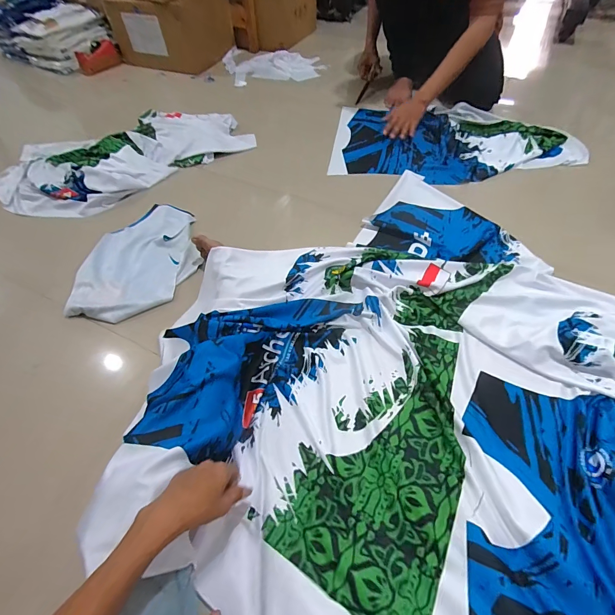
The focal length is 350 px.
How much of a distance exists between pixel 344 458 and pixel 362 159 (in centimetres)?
109.0

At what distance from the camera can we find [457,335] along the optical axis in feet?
2.39

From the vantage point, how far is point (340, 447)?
0.59 meters

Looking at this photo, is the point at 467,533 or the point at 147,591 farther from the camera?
the point at 467,533

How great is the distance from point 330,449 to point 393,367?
0.658 ft

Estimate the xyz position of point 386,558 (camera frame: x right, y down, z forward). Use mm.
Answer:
(113, 357, 498)

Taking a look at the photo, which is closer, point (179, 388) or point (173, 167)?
point (179, 388)

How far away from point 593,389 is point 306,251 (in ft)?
2.12

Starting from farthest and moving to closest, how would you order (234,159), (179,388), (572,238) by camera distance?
1. (234,159)
2. (572,238)
3. (179,388)

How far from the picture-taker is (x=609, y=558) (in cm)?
45.9

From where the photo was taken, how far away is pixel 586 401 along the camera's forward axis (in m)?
0.62

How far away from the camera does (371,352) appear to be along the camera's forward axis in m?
0.71

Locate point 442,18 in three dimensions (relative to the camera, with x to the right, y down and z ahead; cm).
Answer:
(58.7, -126.0, 152.2)

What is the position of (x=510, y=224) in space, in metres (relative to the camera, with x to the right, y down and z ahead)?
(0.610, -0.249, 1.052)

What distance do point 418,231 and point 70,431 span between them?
1027 mm

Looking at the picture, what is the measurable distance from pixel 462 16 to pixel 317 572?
2.02 m

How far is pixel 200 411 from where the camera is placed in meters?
0.58

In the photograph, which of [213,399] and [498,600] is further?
[213,399]

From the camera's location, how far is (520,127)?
50.35 inches

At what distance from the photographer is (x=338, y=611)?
43.7 cm

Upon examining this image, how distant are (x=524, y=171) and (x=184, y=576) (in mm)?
1377

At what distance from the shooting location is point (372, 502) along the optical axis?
543 mm

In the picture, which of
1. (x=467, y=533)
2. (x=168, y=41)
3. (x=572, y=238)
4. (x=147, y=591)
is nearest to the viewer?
(x=147, y=591)
